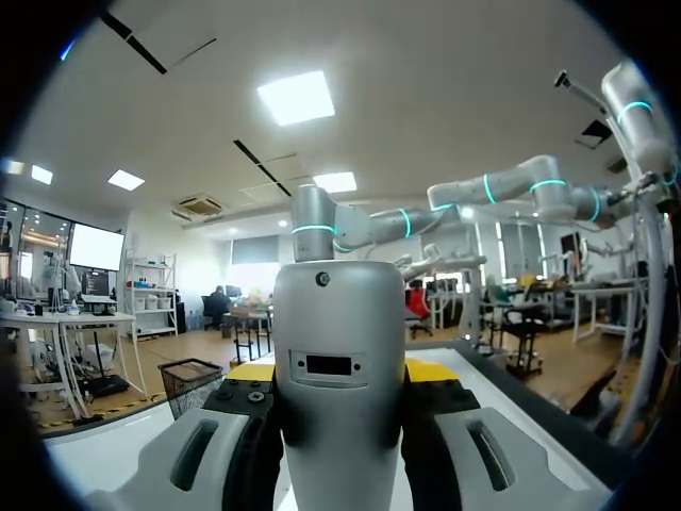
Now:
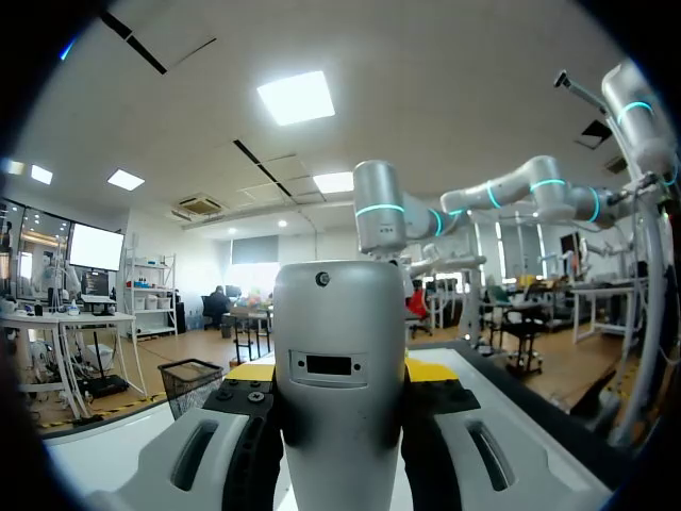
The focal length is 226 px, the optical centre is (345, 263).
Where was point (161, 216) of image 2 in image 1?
[161, 216]
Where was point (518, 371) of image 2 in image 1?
[518, 371]
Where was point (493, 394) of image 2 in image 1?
[493, 394]
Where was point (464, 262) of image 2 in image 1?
[464, 262]
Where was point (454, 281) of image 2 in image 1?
[455, 281]
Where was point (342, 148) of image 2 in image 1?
[342, 148]
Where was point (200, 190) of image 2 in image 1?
[200, 190]
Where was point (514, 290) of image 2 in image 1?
[514, 290]
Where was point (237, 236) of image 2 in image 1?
[238, 236]
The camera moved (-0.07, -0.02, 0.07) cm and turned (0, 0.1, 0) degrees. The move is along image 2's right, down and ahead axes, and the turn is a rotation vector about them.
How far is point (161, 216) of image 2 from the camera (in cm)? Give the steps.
In image 1: (161, 216)
Lens distortion: too large to triangulate
Depth by eye ≈ 367.9 cm
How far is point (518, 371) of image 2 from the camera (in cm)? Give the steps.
In image 1: (518, 371)
Lens distortion: too large to triangulate
Depth by eye ≈ 153.0 cm
